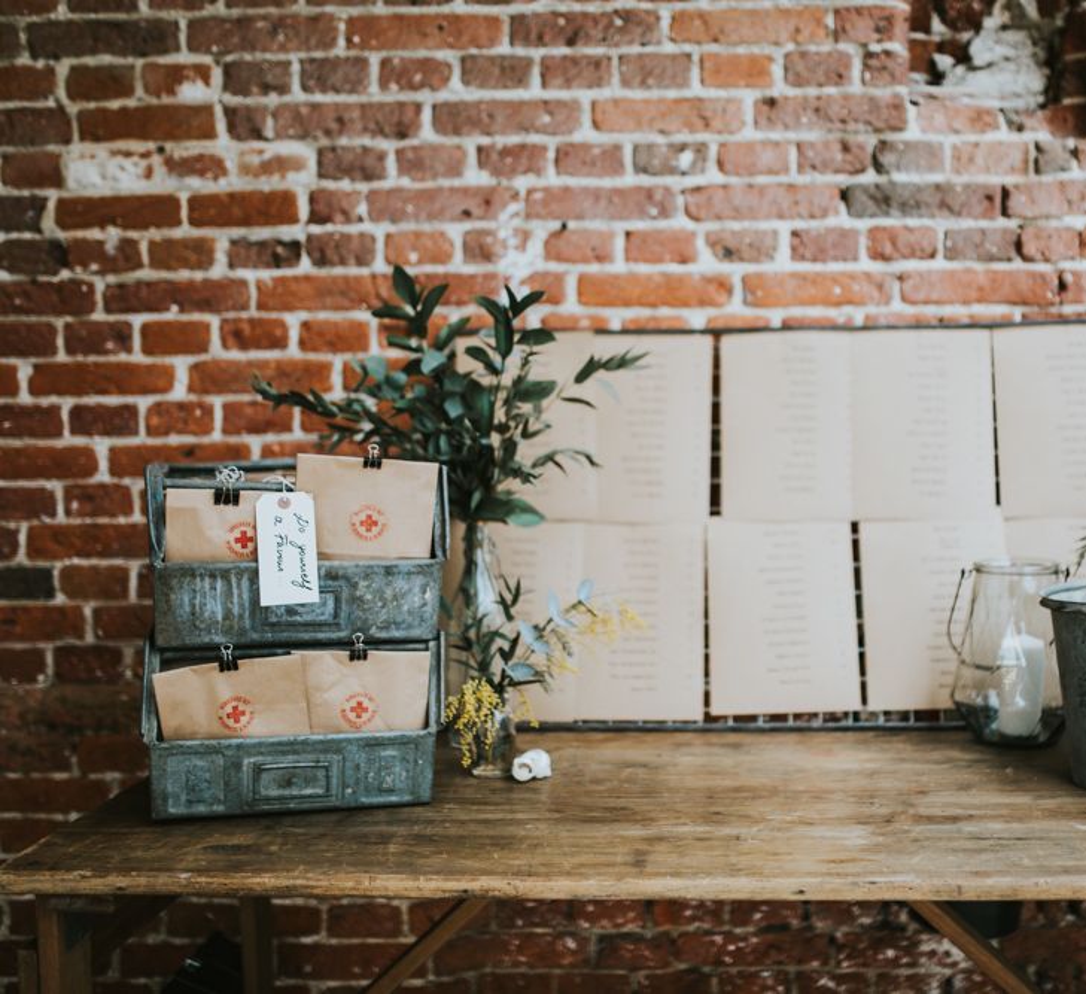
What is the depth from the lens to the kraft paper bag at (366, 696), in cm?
136.3
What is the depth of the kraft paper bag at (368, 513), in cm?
139.2
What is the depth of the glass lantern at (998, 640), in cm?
160.4
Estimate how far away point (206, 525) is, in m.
1.337
